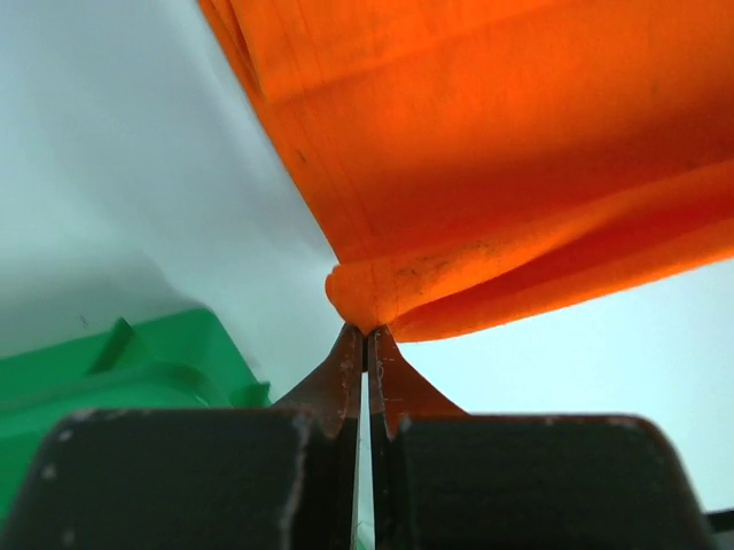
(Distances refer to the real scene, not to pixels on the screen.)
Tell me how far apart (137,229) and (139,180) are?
2.3 cm

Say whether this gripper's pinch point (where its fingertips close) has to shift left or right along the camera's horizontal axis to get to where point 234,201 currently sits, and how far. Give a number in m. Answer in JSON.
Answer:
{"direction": "left", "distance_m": 0.054}

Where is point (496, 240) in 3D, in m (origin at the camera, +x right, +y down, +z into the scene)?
(0.052, -0.015, 0.176)

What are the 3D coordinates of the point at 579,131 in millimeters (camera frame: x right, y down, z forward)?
(84, -57, 170)

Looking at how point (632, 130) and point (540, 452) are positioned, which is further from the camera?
point (632, 130)

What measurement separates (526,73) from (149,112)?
0.141 meters

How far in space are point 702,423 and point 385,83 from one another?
299 mm

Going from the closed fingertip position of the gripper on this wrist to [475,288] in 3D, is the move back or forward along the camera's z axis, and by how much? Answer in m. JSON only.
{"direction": "forward", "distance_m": 0.041}

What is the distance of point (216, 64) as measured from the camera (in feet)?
0.509

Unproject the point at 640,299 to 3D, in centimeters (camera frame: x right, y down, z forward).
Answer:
(14.0, 1.2, 22.2)

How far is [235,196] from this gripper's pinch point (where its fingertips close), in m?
0.081

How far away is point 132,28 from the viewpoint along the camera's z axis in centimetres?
14.8

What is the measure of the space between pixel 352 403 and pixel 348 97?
12.0cm

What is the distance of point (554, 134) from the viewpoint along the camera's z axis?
17.1 cm

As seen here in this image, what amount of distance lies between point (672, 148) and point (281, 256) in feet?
0.557

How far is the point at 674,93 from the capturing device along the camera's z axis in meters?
0.163

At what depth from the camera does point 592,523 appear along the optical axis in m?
0.027

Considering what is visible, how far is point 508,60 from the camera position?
0.514ft

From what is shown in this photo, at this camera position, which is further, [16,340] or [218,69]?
[16,340]

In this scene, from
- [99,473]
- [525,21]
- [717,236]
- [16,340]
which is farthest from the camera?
[16,340]

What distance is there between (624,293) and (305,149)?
17.2cm

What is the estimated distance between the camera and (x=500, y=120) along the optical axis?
6.59 inches

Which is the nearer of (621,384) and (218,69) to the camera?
(218,69)

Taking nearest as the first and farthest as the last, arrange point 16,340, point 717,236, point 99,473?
point 99,473 < point 717,236 < point 16,340

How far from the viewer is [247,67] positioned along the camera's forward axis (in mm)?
152

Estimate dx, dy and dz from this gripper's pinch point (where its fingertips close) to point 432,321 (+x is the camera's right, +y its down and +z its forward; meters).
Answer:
(0.030, 0.002, 0.042)

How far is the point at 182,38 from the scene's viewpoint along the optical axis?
0.150 meters
